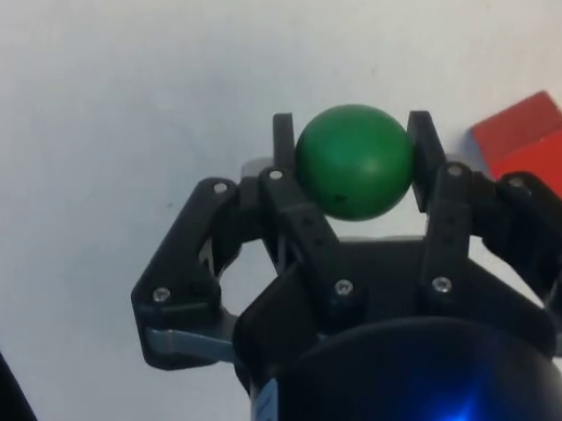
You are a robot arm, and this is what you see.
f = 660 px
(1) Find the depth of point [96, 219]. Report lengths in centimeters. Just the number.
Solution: 47.9
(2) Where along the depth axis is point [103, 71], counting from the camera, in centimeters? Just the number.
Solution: 41.7
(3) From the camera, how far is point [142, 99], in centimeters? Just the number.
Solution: 42.5
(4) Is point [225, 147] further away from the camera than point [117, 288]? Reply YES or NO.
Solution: NO.
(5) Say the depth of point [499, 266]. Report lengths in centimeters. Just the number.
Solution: 49.4
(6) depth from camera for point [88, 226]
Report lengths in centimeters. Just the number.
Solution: 48.3
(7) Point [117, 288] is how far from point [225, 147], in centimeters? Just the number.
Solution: 15.5
